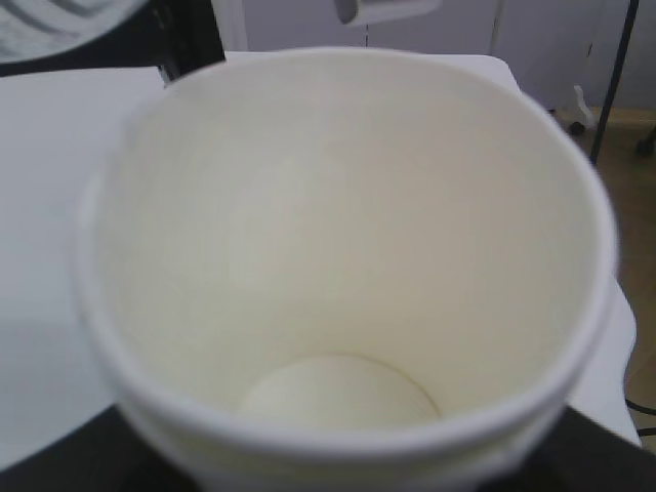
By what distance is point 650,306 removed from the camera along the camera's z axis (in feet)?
3.55

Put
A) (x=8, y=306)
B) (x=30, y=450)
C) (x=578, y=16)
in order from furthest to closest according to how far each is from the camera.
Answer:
1. (x=578, y=16)
2. (x=8, y=306)
3. (x=30, y=450)

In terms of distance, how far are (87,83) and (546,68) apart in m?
1.28

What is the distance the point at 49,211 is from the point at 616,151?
1625 mm

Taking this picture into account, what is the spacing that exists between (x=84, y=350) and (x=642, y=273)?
1233 millimetres

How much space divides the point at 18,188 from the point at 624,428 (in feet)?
1.32

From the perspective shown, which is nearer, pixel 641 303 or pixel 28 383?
pixel 28 383

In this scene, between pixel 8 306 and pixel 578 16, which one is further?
pixel 578 16

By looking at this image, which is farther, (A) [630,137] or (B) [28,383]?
(A) [630,137]

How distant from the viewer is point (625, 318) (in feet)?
0.86

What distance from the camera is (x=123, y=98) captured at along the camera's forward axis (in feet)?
1.60

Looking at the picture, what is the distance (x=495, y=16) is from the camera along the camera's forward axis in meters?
1.29

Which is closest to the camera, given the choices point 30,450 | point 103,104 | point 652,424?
point 30,450

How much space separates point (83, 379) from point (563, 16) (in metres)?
1.45

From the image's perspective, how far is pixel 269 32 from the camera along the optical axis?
127.1 centimetres

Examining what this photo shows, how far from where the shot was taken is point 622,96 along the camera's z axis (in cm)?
156.0

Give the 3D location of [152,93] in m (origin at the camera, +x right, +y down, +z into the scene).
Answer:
(-0.172, -0.133, 0.497)

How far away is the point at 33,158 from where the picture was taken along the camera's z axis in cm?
40.5

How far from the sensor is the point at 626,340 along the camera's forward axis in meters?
0.25

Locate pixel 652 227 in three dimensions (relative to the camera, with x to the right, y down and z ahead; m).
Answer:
(0.813, -0.006, 1.276)

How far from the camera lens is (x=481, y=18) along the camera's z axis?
1291 mm

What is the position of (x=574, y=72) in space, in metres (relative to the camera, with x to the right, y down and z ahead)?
(0.700, -0.446, 1.445)

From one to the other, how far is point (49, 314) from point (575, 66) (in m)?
1.52
